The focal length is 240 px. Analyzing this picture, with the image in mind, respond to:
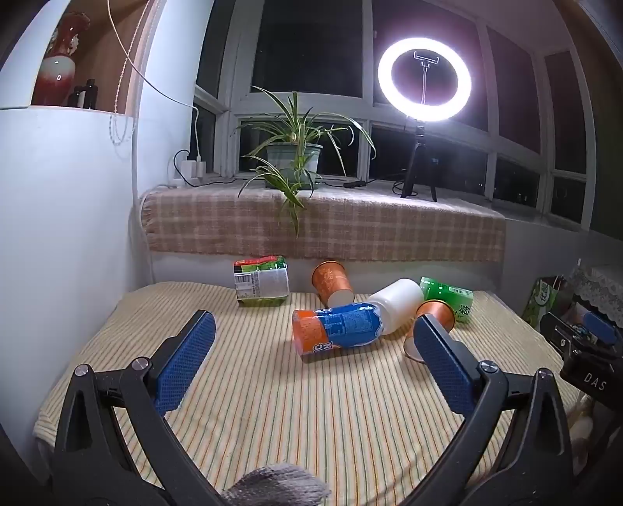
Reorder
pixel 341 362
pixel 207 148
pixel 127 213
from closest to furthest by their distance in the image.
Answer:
1. pixel 341 362
2. pixel 127 213
3. pixel 207 148

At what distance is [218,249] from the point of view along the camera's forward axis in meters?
0.466

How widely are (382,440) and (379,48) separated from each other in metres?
1.441

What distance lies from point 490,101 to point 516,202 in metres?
0.719

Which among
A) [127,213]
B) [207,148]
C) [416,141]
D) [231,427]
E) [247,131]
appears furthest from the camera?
[247,131]

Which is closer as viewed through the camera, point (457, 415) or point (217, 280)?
point (457, 415)

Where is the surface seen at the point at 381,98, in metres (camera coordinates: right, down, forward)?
(0.345, -0.746, 1.000)

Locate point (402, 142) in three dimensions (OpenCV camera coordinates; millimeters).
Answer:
(469, -547, 1106)

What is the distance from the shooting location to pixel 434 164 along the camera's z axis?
1145 millimetres

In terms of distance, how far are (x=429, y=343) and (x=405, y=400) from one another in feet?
0.665

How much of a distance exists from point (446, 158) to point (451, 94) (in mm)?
827

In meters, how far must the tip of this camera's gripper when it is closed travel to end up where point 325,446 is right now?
0.162

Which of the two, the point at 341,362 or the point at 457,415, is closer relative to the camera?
the point at 457,415

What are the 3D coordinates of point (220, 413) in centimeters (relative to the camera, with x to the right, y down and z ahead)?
(-9.8, 17.6, 19.5)

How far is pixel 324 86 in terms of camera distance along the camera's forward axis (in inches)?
38.84

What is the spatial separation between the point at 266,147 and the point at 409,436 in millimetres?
605

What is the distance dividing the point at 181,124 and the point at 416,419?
83.7 cm

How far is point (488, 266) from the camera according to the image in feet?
1.681

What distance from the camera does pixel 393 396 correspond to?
23.1 centimetres

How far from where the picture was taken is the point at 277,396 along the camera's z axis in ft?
0.756

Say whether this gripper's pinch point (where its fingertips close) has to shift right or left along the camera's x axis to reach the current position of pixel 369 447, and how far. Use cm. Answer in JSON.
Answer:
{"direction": "right", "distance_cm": 5.5}

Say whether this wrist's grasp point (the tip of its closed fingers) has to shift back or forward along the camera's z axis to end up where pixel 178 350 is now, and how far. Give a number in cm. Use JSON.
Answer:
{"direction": "back", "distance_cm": 5.9}

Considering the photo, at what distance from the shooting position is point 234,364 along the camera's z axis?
269 mm

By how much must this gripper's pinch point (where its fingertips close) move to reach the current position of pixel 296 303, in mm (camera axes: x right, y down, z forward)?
(-30, 67, 291)

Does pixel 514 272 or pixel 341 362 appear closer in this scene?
pixel 341 362

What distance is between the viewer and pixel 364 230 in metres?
0.462

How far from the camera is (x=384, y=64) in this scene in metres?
0.467
